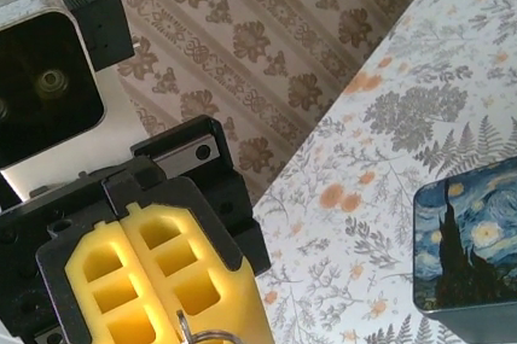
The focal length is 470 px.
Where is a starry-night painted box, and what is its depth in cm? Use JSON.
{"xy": [494, 225], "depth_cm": 36.7}
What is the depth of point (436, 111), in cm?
58.4
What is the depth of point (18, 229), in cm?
15.2
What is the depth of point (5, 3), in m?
0.12
